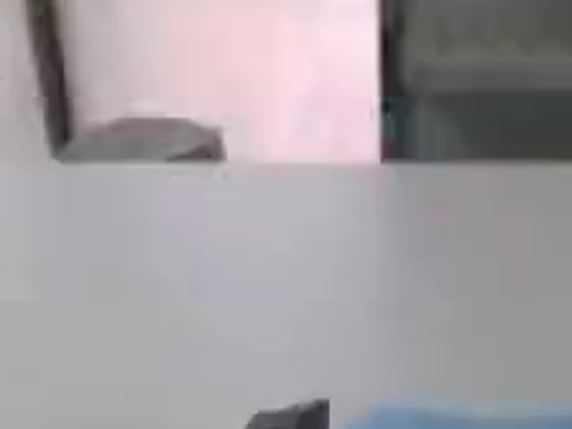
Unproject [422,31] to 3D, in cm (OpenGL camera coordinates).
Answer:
(20.3, 27.0, -123.3)

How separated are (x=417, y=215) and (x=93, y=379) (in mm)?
222

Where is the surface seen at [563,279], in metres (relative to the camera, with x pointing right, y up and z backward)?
(0.148, -0.035, -0.434)

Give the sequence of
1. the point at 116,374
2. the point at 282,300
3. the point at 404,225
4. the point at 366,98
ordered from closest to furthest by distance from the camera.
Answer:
the point at 116,374
the point at 282,300
the point at 404,225
the point at 366,98

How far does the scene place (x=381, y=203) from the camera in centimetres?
54.2

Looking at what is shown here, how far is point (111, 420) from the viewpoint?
1.186 feet

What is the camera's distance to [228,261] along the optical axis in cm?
48.2

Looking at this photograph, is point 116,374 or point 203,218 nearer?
point 116,374

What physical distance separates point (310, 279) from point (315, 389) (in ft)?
0.33

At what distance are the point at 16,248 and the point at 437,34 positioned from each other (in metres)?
0.84

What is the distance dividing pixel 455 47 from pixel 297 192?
26.19 inches

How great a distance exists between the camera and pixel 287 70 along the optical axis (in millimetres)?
1719

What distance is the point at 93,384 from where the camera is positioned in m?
0.39

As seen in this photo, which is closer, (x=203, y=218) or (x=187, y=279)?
(x=187, y=279)

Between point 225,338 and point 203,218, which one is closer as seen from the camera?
point 225,338

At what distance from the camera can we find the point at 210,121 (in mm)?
1797

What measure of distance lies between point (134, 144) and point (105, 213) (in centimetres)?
105.4

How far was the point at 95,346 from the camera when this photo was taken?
41.3 centimetres

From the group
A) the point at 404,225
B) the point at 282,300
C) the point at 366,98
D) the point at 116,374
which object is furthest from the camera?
the point at 366,98

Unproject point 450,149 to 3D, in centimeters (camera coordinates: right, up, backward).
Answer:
(29.6, 11.7, -148.8)

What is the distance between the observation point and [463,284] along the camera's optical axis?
437mm

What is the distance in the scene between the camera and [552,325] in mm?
393

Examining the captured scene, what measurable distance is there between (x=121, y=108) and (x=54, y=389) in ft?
4.89
